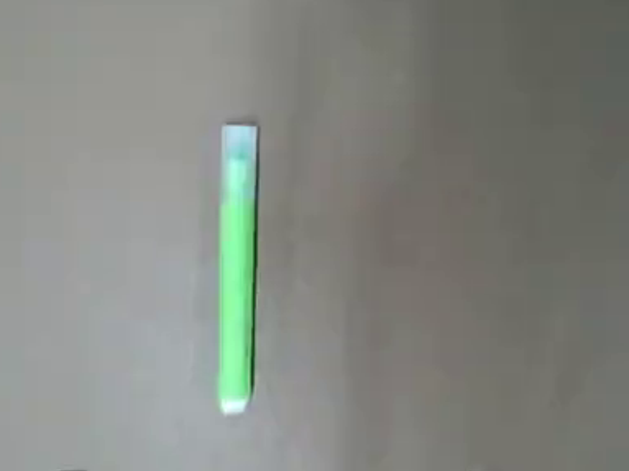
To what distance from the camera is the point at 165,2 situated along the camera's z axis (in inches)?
11.19

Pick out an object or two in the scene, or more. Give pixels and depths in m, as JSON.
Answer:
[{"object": "green pen", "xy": [235, 269], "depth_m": 0.293}]

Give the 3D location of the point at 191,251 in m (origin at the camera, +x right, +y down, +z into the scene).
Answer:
(-0.057, 0.008, 0.297)

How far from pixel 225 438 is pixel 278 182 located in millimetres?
127

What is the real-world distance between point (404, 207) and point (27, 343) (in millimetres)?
192

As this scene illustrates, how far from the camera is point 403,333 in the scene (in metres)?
0.297

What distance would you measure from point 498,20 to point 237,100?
0.118 metres

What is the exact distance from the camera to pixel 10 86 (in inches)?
11.49

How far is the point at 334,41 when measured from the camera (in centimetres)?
28.3

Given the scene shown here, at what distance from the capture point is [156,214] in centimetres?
29.5

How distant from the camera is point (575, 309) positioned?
11.47 inches

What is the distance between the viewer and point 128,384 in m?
0.306

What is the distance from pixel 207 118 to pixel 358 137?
68 millimetres

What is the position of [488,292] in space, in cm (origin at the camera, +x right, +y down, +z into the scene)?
(8.0, 2.7, 29.2)

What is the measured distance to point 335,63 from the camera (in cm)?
28.4
